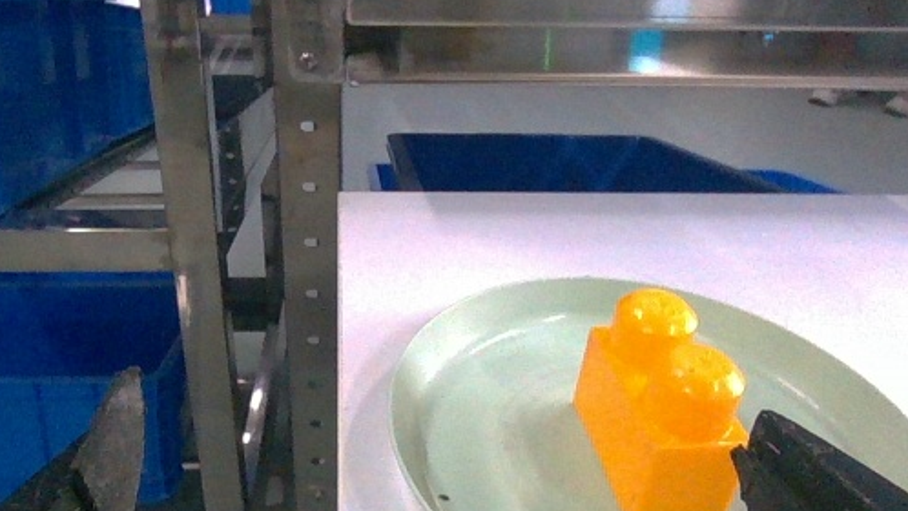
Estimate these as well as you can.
| the pale green plate near (473, 469) depth along approach from the fingertips | 113mm |
| the yellow block near (660, 411) side-to-side offset from the fingertips | 79mm right |
| fingertip aim correction toward the pale green plate near (473, 469) | 28mm right, 117mm down |
| the yellow block near (660, 411) along-axis offset from the jaw tips | 94mm |
